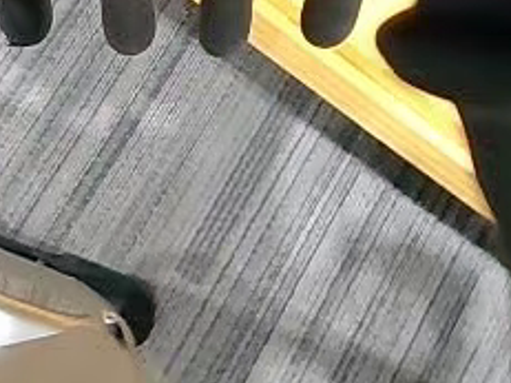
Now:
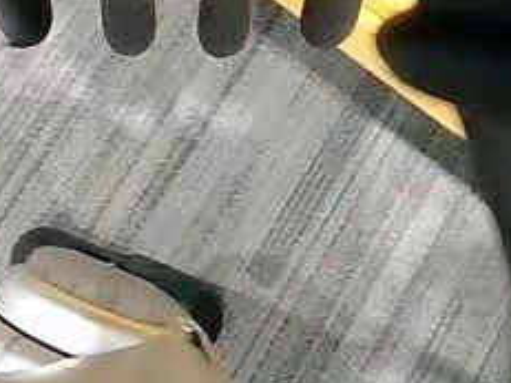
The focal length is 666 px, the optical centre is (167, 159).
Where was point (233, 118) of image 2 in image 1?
[163, 118]
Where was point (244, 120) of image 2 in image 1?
[174, 120]
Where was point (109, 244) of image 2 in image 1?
[39, 243]
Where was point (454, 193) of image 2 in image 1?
[376, 190]
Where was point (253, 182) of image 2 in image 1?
[182, 180]
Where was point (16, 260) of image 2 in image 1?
out of view
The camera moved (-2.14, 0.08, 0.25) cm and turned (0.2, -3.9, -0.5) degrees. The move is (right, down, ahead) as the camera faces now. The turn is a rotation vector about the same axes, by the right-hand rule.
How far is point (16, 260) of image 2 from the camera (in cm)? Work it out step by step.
Match in image 1: out of view, so can't triangulate
Depth by eye ≈ 53.8 cm
